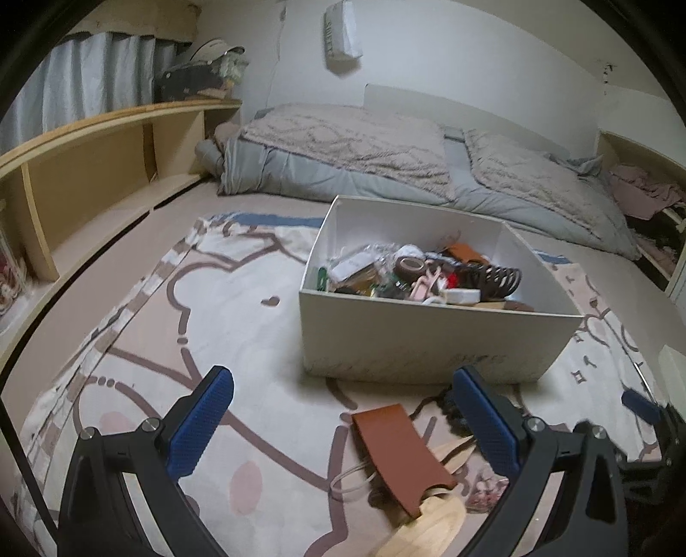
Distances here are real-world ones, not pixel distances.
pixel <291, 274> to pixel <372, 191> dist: 43.3 cm
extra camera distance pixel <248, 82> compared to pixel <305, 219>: 28.9 cm
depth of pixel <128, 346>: 23.1 cm
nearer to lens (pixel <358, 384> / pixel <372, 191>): pixel <358, 384>
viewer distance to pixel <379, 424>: 19.6 cm
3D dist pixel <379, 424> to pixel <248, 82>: 130.6 cm
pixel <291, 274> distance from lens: 40.6 cm
